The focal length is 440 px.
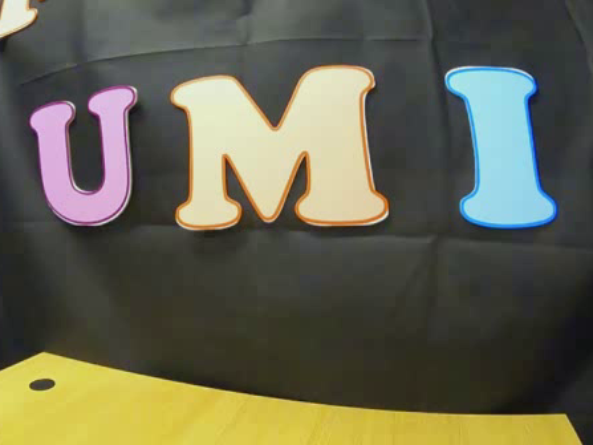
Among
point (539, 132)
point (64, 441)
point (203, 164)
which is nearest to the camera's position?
point (64, 441)

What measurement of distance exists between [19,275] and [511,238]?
40.70 inches

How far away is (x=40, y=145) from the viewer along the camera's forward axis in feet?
2.688

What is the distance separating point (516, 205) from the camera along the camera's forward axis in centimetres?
64.2

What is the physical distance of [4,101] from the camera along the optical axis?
84.6 centimetres

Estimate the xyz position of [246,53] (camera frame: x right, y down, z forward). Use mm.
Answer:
(-69, -339, 719)

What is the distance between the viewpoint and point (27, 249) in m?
0.866

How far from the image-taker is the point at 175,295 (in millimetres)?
784

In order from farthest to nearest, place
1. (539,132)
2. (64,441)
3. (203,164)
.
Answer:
(203,164)
(539,132)
(64,441)

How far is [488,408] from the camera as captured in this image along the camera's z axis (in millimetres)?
680

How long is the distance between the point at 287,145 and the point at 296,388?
0.485 meters

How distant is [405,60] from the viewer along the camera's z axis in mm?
668

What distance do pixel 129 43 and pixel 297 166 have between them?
1.446ft

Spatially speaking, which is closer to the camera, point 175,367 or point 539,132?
point 539,132

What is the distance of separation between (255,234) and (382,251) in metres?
0.214

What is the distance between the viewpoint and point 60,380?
0.766m

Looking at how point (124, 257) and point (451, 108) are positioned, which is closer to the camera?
point (451, 108)

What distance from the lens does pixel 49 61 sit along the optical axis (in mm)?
808

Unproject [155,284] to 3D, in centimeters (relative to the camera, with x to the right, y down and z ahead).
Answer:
(-26.5, 13.1, 79.1)

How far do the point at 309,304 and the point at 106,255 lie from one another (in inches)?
16.43

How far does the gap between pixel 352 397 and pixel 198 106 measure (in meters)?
0.644

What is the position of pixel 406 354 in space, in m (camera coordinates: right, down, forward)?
(0.197, 0.239, 0.701)
